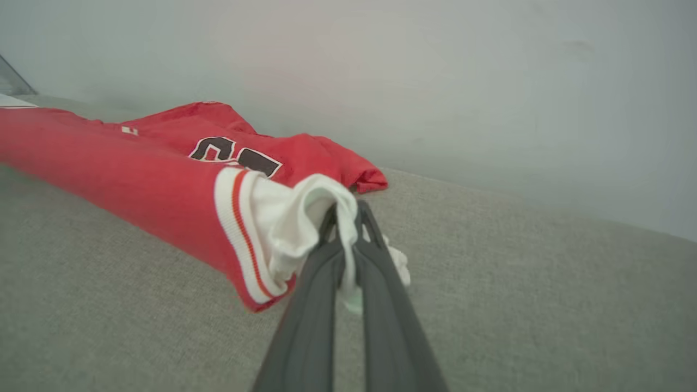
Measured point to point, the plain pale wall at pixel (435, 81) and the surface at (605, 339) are 30 cm apart.
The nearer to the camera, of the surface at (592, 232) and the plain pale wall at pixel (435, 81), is the surface at (592, 232).
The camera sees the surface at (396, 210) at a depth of 22 cm.
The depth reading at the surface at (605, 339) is 15 cm.
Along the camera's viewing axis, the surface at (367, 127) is 42 cm out.
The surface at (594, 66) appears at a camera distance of 27 cm.
